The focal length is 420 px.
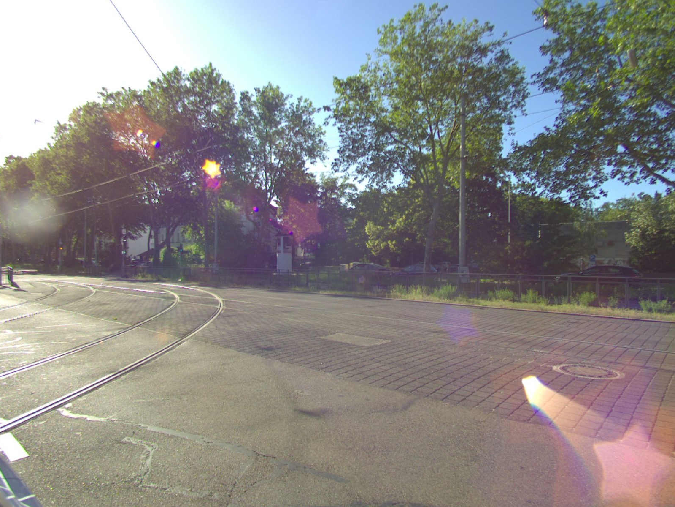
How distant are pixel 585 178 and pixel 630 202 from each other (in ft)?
66.1

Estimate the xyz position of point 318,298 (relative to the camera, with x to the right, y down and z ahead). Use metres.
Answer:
(-0.69, 1.58, 15.32)

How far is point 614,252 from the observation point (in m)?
53.1

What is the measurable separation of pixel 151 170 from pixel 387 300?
34300 millimetres

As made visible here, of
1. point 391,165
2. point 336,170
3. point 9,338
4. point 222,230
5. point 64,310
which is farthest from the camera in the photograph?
point 222,230

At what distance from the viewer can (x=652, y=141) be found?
23.2 metres

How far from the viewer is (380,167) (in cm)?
3024

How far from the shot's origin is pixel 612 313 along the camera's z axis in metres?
10.8

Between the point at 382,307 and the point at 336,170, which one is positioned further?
the point at 336,170

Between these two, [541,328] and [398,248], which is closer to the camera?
[541,328]

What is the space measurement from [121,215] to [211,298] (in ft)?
164

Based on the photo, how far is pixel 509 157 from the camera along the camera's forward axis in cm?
2943

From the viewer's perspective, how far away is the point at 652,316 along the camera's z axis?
33.6 feet

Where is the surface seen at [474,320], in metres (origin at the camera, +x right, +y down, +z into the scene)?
(3.09, 1.46, 9.61)

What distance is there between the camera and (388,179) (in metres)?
33.9

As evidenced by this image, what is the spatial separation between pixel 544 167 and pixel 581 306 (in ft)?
40.3

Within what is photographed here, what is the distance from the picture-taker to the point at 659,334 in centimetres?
793

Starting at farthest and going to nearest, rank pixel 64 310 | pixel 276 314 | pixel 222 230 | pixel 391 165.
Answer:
1. pixel 222 230
2. pixel 391 165
3. pixel 64 310
4. pixel 276 314

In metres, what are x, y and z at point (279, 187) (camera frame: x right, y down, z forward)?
(-5.09, -5.56, 36.26)

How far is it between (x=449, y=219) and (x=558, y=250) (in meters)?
23.3

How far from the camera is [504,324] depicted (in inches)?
354

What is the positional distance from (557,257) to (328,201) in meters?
45.4

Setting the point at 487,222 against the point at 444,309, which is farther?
the point at 487,222
